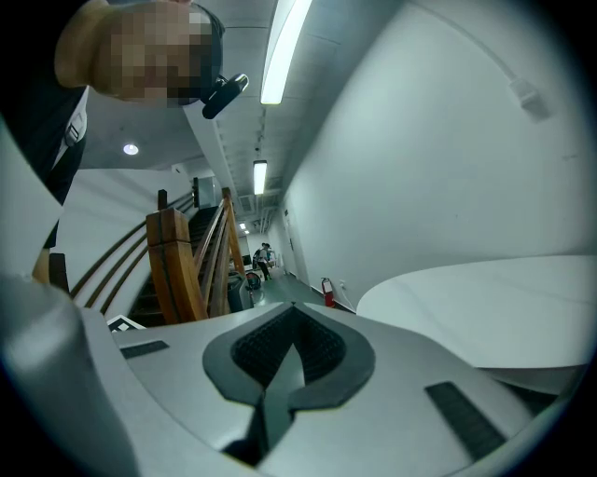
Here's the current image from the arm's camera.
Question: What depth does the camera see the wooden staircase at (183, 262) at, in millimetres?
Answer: about 482 mm

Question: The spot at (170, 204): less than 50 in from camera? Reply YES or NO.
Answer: NO

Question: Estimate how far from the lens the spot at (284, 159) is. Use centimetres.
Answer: about 244.6 cm

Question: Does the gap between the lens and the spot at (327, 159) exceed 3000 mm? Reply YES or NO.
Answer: NO

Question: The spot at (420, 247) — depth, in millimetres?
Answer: about 651 mm

